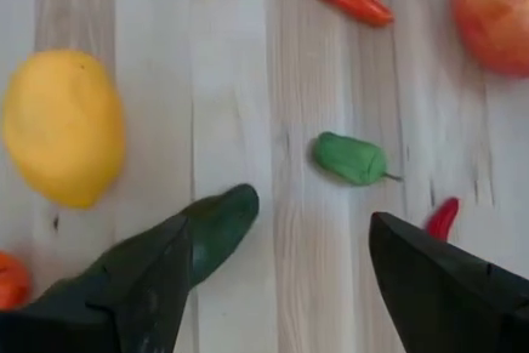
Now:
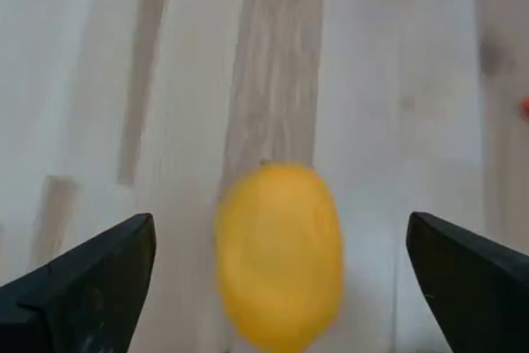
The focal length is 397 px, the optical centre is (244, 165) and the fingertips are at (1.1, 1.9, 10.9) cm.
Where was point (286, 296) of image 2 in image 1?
[55, 153]
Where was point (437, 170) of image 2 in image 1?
[226, 43]
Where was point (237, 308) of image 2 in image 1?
[23, 171]
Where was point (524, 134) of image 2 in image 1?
[302, 1]
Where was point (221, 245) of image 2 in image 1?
[4, 122]
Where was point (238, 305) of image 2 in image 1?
[22, 168]
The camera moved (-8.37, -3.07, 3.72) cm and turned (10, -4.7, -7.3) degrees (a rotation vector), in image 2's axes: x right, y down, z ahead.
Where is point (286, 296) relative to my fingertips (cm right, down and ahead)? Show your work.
Same point in image 1: (55, 153)
Lens distortion: small
Corrected for the turn = (55, 153) rotated by (-10, 4.7, 7.3) degrees = (91, 200)
Disparity in x = 91 - 286 = -195 px
Pixels from centre = 91 - 244 = -153 px
Depth = (focal length * move right - pixels from centre * move ahead) / disparity = (397 * (-8.37) - (-153) * 3.72) / (-195) = (-3322.89 - (-569.16)) / (-195) = -2753.73 / (-195) = 14.1 cm
Right of the camera = (x - centre x) * depth / focal length = (286 - 244) * 14.1 / 397 = 1.5 cm
Down from the camera = (y - centre y) * depth / focal length = (296 - 165) * 14.1 / 397 = 4.7 cm
From the fingertips = (right, down, depth) - fingertips = (1.5, 4.7, 14.1) - (1.1, 1.9, 10.9) = (0.4, 2.8, 3.2) cm
Between the fingers? no
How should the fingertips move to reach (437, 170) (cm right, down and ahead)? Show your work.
Same point in image 1: (226, 43)
Lens distortion: small
Corrected for the turn = (226, 43) rotated by (-10, 4.7, 7.3) degrees = (269, 116)
Disparity in x = 269 - 437 = -168 px
Pixels from centre = 269 - 244 = 25 px
Depth = (focal length * move right - pixels from centre * move ahead) / disparity = (397 * (-8.37) - 25 * 3.72) / (-168) = (-3322.89 - 93) / (-168) = -3415.89 / (-168) = 20.3 cm
Right of the camera = (x - centre x) * depth / focal length = (437 - 244) * 20.3 / 397 = 9.9 cm
Down from the camera = (y - centre y) * depth / focal length = (170 - 165) * 20.3 / 397 = 0.3 cm
From the fingertips = (right, down, depth) - fingertips = (9.9, 0.3, 20.3) - (1.1, 1.9, 10.9) = (8.8, -1.6, 9.4) cm
Between the fingers? no
